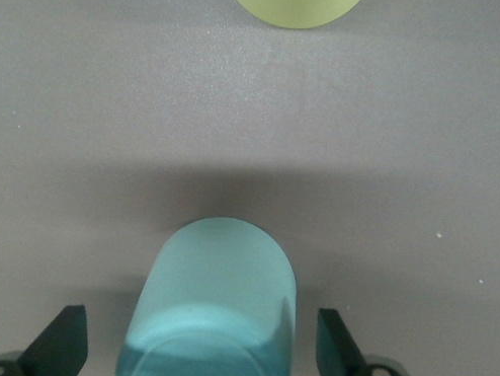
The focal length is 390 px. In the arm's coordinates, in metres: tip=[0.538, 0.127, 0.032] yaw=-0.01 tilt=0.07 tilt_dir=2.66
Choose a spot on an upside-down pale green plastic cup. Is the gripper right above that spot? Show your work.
Upside-down pale green plastic cup: pixel (207, 327)
Going straight down, the gripper lands at: (205, 318)
Error right in the picture ≈ 0.007 m
Error up in the picture ≈ 0.018 m (measured in the arm's xy plane; from this camera angle, the point appears below the landing spot)
Picture right, in the arm's axes = (cos(yaw), sin(yaw)) = (cos(-0.01), sin(-0.01)) = (1.000, -0.010)
Picture up, in the arm's axes = (-sin(yaw), cos(yaw)) = (0.010, 1.000)
Move = error right × picture right + error up × picture up = 0.007 × (1.000, -0.010) + 0.018 × (0.010, 1.000) = (0.007, 0.018) m
New position = tip + move = (0.538, 0.127) + (0.007, 0.018) = (0.545, 0.145) m
Distance to move = √(0.007² + 0.018²) = 0.019 m
Lined up (within 0.02 m)? 0.019 < 0.02, so yes
